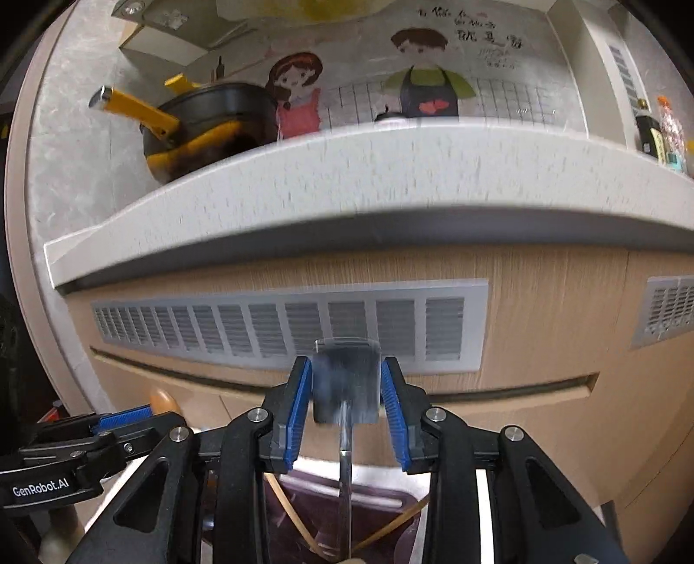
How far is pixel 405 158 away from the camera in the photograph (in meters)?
0.138

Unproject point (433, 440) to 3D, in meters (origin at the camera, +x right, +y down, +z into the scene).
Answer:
(0.027, 0.045, 0.070)

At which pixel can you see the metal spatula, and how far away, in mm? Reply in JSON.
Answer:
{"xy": [346, 382], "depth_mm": 131}

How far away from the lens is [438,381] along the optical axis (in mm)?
214

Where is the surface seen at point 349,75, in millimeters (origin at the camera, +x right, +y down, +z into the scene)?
(11, -634, 582)

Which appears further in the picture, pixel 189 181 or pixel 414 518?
pixel 189 181

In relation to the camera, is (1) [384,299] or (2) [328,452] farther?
(2) [328,452]

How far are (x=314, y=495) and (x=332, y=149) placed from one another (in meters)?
0.237

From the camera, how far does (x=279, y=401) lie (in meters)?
0.086

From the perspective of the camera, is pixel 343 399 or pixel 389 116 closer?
pixel 343 399

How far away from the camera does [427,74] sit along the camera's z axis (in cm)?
53.5

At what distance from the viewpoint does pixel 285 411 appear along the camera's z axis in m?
0.081

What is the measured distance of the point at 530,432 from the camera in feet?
0.699

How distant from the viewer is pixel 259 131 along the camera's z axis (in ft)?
1.420

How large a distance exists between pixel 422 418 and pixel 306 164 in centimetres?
15.0

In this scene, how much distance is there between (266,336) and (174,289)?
12.1 cm

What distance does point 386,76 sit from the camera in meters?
0.563

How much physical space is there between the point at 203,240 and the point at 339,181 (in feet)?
0.396
